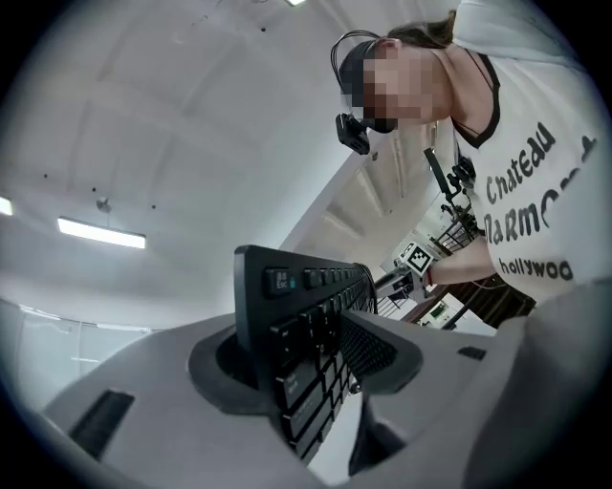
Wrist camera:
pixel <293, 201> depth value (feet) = 5
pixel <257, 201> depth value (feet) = 7
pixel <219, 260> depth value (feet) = 8
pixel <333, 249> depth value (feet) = 19
